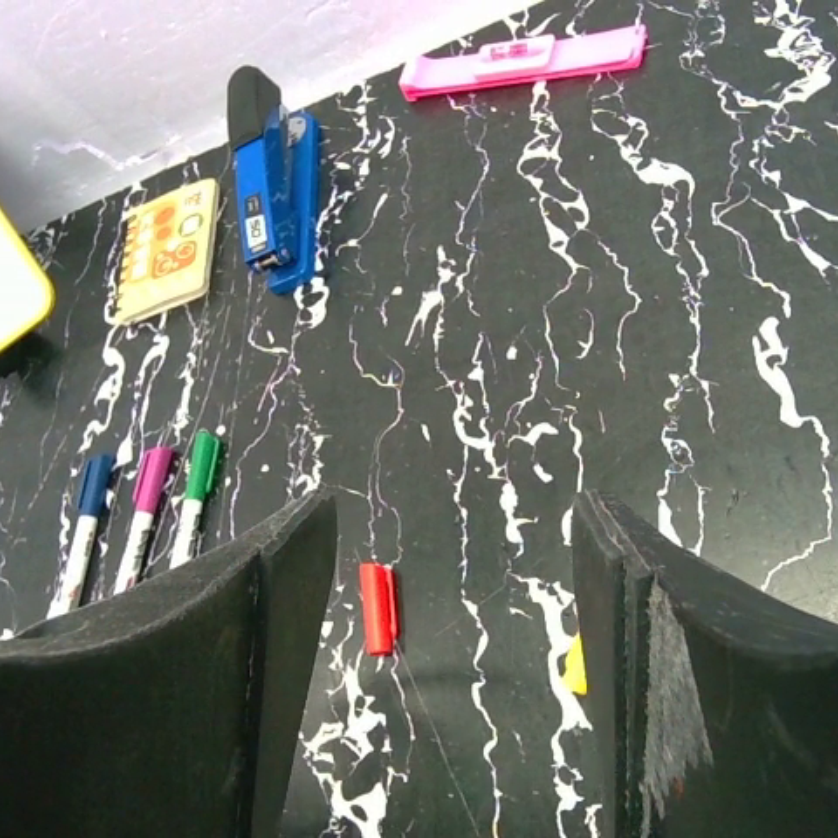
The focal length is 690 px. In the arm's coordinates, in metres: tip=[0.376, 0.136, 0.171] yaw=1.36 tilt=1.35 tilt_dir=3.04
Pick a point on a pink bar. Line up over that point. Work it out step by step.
Pink bar: pixel (536, 60)
Going straight down, the gripper lands at: (628, 617)
Offset right in the picture ≈ -0.017 m
Offset up in the picture ≈ 0.323 m
Picture right, in the arm's axes = (cos(yaw), sin(yaw)) = (cos(1.36), sin(1.36)) = (0.209, 0.978)
Picture up, in the arm's axes = (-sin(yaw), cos(yaw)) = (-0.978, 0.209)
Move = offset right × picture right + offset up × picture up = -0.017 × (0.209, 0.978) + 0.323 × (-0.978, 0.209) = (-0.319, 0.051) m
Target = tip + move = (0.376, 0.136) + (-0.319, 0.051) = (0.057, 0.187) m
Distance to move = √((-0.319)² + 0.051²) = 0.323 m
Already lined up (within 0.02 m)? 0.323 ≥ 0.02, so no
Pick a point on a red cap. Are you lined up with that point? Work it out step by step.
Red cap: pixel (377, 580)
Going straight down, the gripper lands at: (628, 617)
Offset right in the picture ≈ -0.113 m
Offset up in the picture ≈ 0.025 m
Picture right, in the arm's axes = (cos(yaw), sin(yaw)) = (cos(1.36), sin(1.36)) = (0.209, 0.978)
Picture up, in the arm's axes = (-sin(yaw), cos(yaw)) = (-0.978, 0.209)
Move = offset right × picture right + offset up × picture up = -0.113 × (0.209, 0.978) + 0.025 × (-0.978, 0.209) = (-0.048, -0.105) m
Target = tip + move = (0.376, 0.136) + (-0.048, -0.105) = (0.328, 0.031) m
Distance to move = √((-0.048)² + (-0.105)²) = 0.115 m
Lined up (within 0.02 m)? 0.115 ≥ 0.02, so no
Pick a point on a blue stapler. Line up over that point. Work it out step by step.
Blue stapler: pixel (273, 144)
Going straight down, the gripper lands at: (628, 617)
Offset right in the picture ≈ -0.186 m
Offset up in the picture ≈ 0.303 m
Picture right, in the arm's axes = (cos(yaw), sin(yaw)) = (cos(1.36), sin(1.36)) = (0.209, 0.978)
Picture up, in the arm's axes = (-sin(yaw), cos(yaw)) = (-0.978, 0.209)
Move = offset right × picture right + offset up × picture up = -0.186 × (0.209, 0.978) + 0.303 × (-0.978, 0.209) = (-0.335, -0.119) m
Target = tip + move = (0.376, 0.136) + (-0.335, -0.119) = (0.041, 0.017) m
Distance to move = √((-0.335)² + (-0.119)²) = 0.356 m
Already lined up (within 0.02 m)? 0.356 ≥ 0.02, so no
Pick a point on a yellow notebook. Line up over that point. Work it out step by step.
Yellow notebook: pixel (168, 231)
Going straight down, the gripper lands at: (628, 617)
Offset right in the picture ≈ -0.302 m
Offset up in the picture ≈ 0.295 m
Picture right, in the arm's axes = (cos(yaw), sin(yaw)) = (cos(1.36), sin(1.36)) = (0.209, 0.978)
Picture up, in the arm's axes = (-sin(yaw), cos(yaw)) = (-0.978, 0.209)
Move = offset right × picture right + offset up × picture up = -0.302 × (0.209, 0.978) + 0.295 × (-0.978, 0.209) = (-0.352, -0.234) m
Target = tip + move = (0.376, 0.136) + (-0.352, -0.234) = (0.024, -0.098) m
Distance to move = √((-0.352)² + (-0.234)²) = 0.423 m
Already lined up (within 0.02 m)? 0.423 ≥ 0.02, so no
